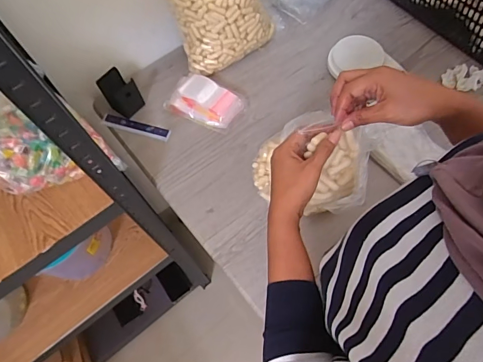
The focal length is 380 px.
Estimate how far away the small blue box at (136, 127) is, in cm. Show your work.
Endpoints: (103, 118), (169, 135)
Actual size ≈ 14.8 cm
Size in pixels = √((169 − 103)² + (135 − 118)²) = 68 px
Depth = focal length × actual size / size in pixels = 380 × 14.8 / 68 = 82.7 cm
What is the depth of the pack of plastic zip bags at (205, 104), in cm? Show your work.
Endpoints: (177, 86), (233, 119)
Actual size ≈ 14.1 cm
Size in pixels = √((233 − 177)² + (119 − 86)²) = 65 px
Depth = focal length × actual size / size in pixels = 380 × 14.1 / 65 = 82.4 cm
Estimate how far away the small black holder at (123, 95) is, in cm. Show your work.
Endpoints: (105, 73), (137, 112)
Actual size ≈ 10.8 cm
Size in pixels = √((137 − 105)² + (112 − 73)²) = 50 px
Depth = focal length × actual size / size in pixels = 380 × 10.8 / 50 = 82.1 cm
